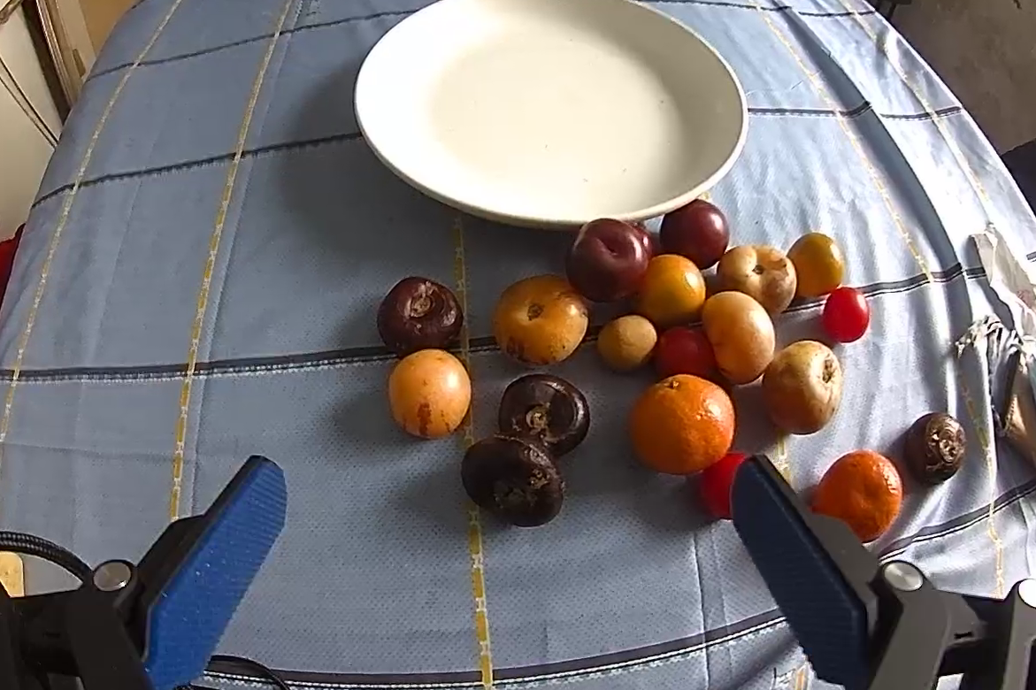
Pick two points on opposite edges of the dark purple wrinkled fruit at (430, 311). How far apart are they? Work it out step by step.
True size ≈ 4.2 cm
Opposite edges: (377, 320), (460, 307)
Size in pixels = √((460 - 377)² + (320 - 307)²) = 84 px
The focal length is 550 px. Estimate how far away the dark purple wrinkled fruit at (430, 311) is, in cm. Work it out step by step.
Depth = focal length · true size / size in pixels = 550 · 4.2 / 84 = 27.5 cm
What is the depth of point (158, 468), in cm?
24.3
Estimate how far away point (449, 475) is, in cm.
24.7
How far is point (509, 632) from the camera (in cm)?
21.1
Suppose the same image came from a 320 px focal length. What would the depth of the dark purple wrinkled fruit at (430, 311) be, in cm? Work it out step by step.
Depth = focal length · true size / size in pixels = 320 · 4.2 / 84 = 16.0 cm
